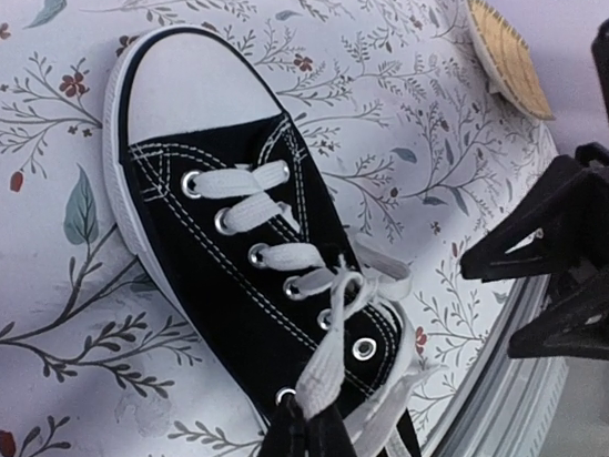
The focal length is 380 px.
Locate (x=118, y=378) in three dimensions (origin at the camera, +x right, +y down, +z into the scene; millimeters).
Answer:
(-71, 58, 125)

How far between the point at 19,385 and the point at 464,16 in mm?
552

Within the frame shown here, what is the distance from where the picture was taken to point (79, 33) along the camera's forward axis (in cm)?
14.1

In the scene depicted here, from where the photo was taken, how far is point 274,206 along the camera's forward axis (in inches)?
5.07

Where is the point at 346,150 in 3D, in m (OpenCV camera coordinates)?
(0.025, -0.046, 0.221)

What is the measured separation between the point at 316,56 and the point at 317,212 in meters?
0.122

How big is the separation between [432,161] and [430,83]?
0.083 m

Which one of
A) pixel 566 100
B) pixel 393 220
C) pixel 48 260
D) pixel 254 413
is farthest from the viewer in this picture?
pixel 566 100

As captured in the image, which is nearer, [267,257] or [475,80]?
[267,257]

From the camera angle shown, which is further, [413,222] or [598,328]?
[413,222]

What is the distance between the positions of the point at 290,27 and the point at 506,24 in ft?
1.266

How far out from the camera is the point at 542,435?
30.1cm

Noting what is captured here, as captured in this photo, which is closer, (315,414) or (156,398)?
(315,414)

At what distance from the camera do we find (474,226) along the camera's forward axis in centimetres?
28.7

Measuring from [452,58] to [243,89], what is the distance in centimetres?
29.6

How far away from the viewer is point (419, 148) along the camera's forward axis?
10.50 inches

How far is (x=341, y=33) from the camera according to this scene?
24.8cm

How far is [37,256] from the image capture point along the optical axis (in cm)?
11.8

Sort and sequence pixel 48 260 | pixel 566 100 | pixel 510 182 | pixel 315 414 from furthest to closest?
pixel 566 100 → pixel 510 182 → pixel 48 260 → pixel 315 414

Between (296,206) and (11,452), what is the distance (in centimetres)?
15.2

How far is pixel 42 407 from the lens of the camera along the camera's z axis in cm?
10.6

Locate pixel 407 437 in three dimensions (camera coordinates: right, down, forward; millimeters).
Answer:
(49, 100, 157)

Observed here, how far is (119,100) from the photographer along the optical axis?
0.118 metres
